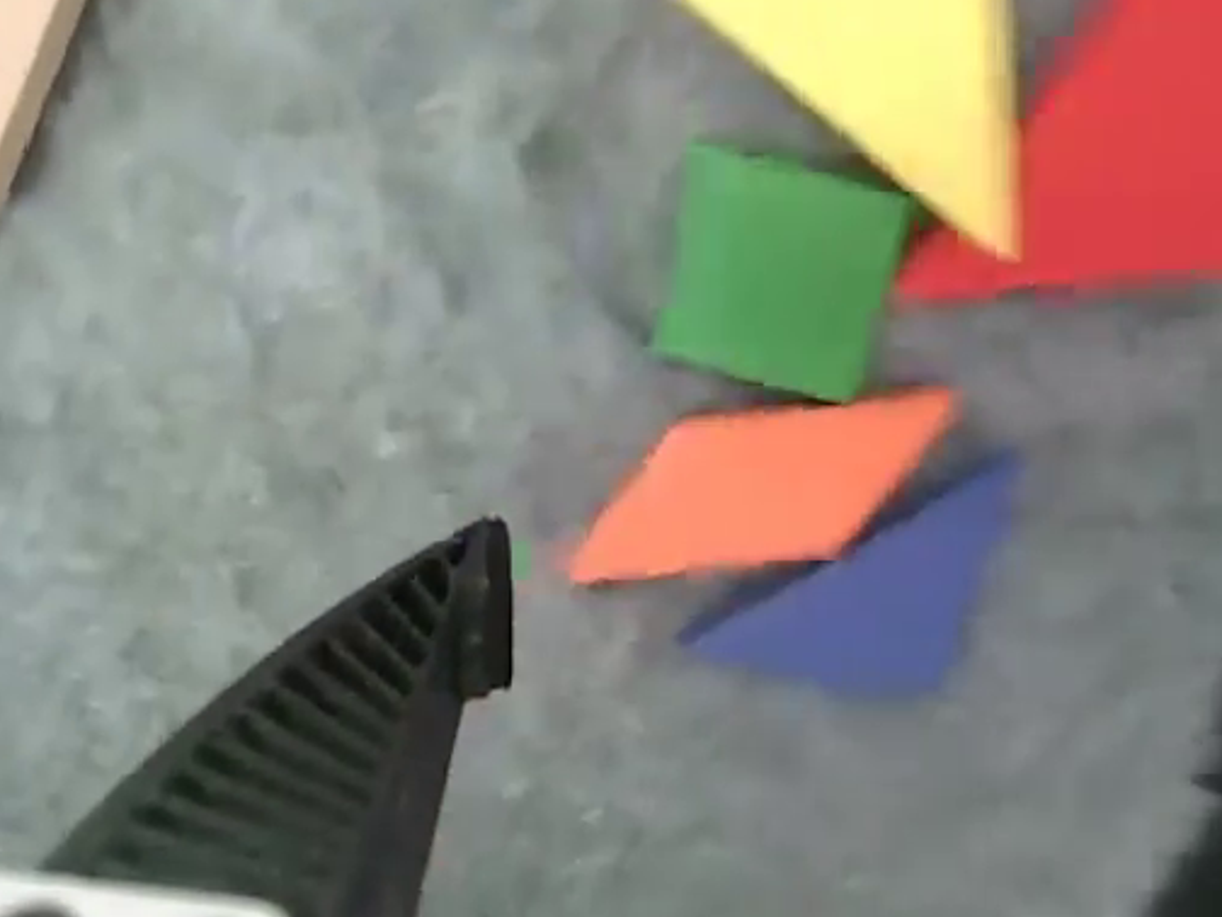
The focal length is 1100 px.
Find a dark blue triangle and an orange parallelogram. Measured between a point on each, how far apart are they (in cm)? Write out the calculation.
Dark blue triangle: at (874, 593), depth ~ 19.5 cm
Orange parallelogram: at (755, 481), depth ~ 19.0 cm
Gap across the image ~ 3.0 cm
Depth gap = 19.5 - 19.0 = 0.5 cm
Distance = sqrt(gap across the image**2 + depth gap**2) = sqrt(3.0**2 + 0.5**2) = 3.0 cm
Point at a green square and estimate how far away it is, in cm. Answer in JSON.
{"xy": [774, 268], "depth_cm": 18.2}
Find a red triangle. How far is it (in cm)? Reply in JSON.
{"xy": [1177, 120], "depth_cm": 17.5}
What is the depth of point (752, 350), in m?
0.19
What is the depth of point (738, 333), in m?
0.18
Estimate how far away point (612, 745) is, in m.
0.21
